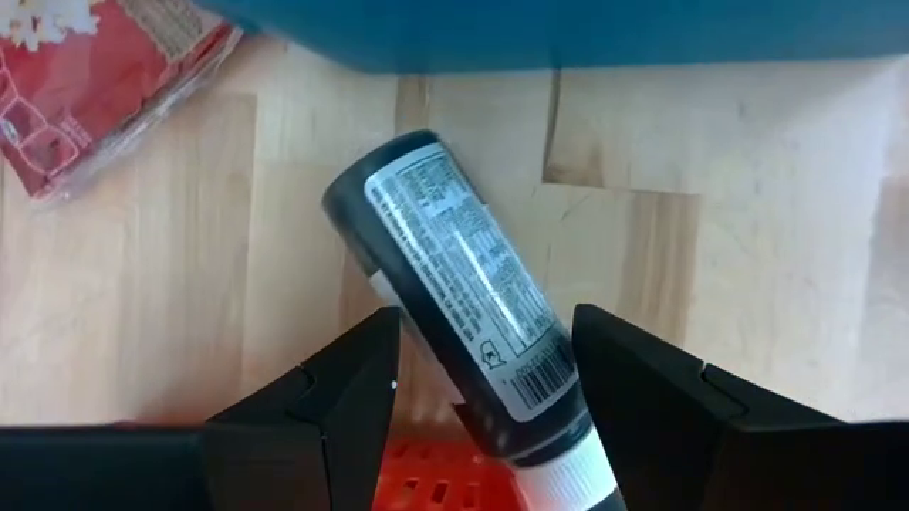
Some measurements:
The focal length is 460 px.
Input: Is the white label at (455, 290) inside 1.5 inches of the manipulator's finger tips? Return a boolean.
Output: True
